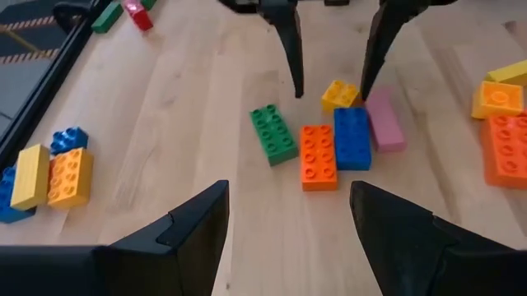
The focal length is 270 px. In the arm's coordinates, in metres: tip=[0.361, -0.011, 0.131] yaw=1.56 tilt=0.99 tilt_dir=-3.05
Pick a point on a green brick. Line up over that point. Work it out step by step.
Green brick: at (277, 141)
Going straight down, the gripper lands at: (304, 271)
Gap right in the picture ≈ -0.017 m
Gap up in the picture ≈ 0.119 m
Picture right, in the arm's axes = (cos(yaw), sin(yaw)) = (cos(1.56), sin(1.56)) = (0.011, 1.000)
Picture up, in the arm's axes = (-sin(yaw), cos(yaw)) = (-1.000, 0.011)
Move = gap right · picture right + gap up · picture up = -0.017 · (0.011, 1.000) + 0.119 · (-1.000, 0.011) = (-0.119, -0.016) m
Target = tip + move = (0.361, -0.011) + (-0.119, -0.016) = (0.242, -0.027) m
Length of the move = √((-0.119)² + (-0.016)²) = 0.120 m
Lined up already (within 0.02 m)? 0.120 ≥ 0.02, so no
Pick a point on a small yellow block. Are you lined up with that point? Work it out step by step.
Small yellow block: at (72, 164)
Going straight down, the gripper lands at: (304, 271)
Gap right in the picture ≈ -0.251 m
Gap up in the picture ≈ 0.114 m
Picture right, in the arm's axes = (cos(yaw), sin(yaw)) = (cos(1.56), sin(1.56)) = (0.011, 1.000)
Picture up, in the arm's axes = (-sin(yaw), cos(yaw)) = (-1.000, 0.011)
Move = gap right · picture right + gap up · picture up = -0.251 · (0.011, 1.000) + 0.114 · (-1.000, 0.011) = (-0.117, -0.250) m
Target = tip + move = (0.361, -0.011) + (-0.117, -0.250) = (0.244, -0.261) m
Length of the move = √((-0.117)² + (-0.250)²) = 0.276 m
Lined up (within 0.02 m)? 0.276 ≥ 0.02, so no
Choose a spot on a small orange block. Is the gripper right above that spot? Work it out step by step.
Small orange block: at (317, 145)
Going straight down, the gripper lands at: (304, 271)
Gap right in the picture ≈ 0.022 m
Gap up in the picture ≈ 0.108 m
Picture right, in the arm's axes = (cos(yaw), sin(yaw)) = (cos(1.56), sin(1.56)) = (0.011, 1.000)
Picture up, in the arm's axes = (-sin(yaw), cos(yaw)) = (-1.000, 0.011)
Move = gap right · picture right + gap up · picture up = 0.022 · (0.011, 1.000) + 0.108 · (-1.000, 0.011) = (-0.108, 0.023) m
Target = tip + move = (0.361, -0.011) + (-0.108, 0.023) = (0.253, 0.012) m
Length of the move = √((-0.108)² + 0.023²) = 0.110 m
Lined up (within 0.02 m)? 0.110 ≥ 0.02, so no
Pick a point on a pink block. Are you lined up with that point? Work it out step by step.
Pink block: at (389, 136)
Going straight down, the gripper lands at: (304, 271)
Gap right in the picture ≈ 0.091 m
Gap up in the picture ≈ 0.114 m
Picture right, in the arm's axes = (cos(yaw), sin(yaw)) = (cos(1.56), sin(1.56)) = (0.011, 1.000)
Picture up, in the arm's axes = (-sin(yaw), cos(yaw)) = (-1.000, 0.011)
Move = gap right · picture right + gap up · picture up = 0.091 · (0.011, 1.000) + 0.114 · (-1.000, 0.011) = (-0.113, 0.092) m
Target = tip + move = (0.361, -0.011) + (-0.113, 0.092) = (0.248, 0.081) m
Length of the move = √((-0.113)² + 0.092²) = 0.146 m
Lined up (within 0.02 m)? 0.146 ≥ 0.02, so no
